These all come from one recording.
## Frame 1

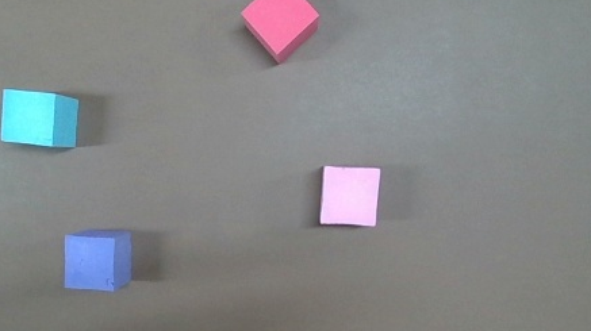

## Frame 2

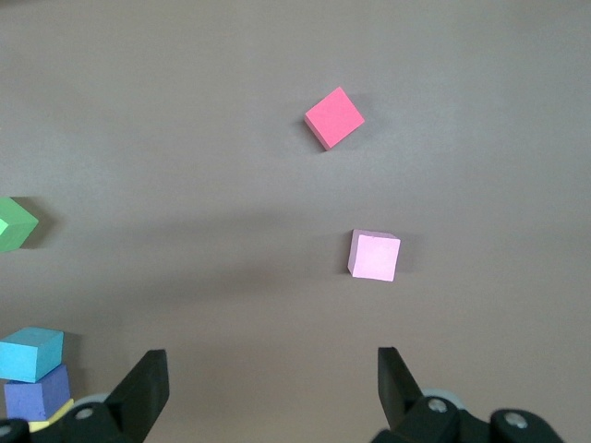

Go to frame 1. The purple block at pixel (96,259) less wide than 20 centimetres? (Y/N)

Y.

